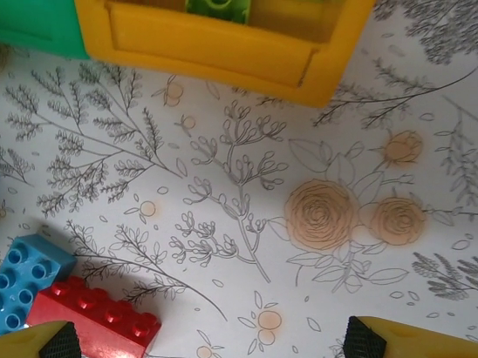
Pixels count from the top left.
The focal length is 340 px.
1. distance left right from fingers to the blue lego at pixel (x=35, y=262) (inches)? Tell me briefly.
3.8 inches left, approximately.
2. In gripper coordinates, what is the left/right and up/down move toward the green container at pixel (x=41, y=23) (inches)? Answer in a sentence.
It's 3.2 inches left and 3.3 inches up in the gripper's frame.
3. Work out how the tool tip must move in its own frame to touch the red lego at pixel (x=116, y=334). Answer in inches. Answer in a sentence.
In the end effector's own frame, reaching the red lego at pixel (x=116, y=334) takes a move of 1.8 inches left, 2.3 inches down and 2.3 inches forward.
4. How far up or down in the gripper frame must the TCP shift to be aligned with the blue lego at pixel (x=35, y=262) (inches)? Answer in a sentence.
The up/down offset of the blue lego at pixel (x=35, y=262) from the tool axis, in the gripper frame, is 1.4 inches down.
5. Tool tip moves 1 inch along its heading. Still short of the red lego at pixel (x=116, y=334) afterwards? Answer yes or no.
Yes
